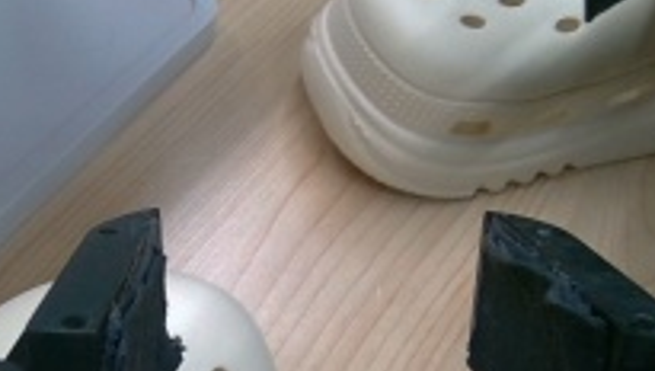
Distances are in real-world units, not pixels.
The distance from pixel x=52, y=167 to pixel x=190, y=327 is 5 inches.
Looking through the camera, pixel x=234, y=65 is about 12 inches away.
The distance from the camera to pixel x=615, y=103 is 11 inches.
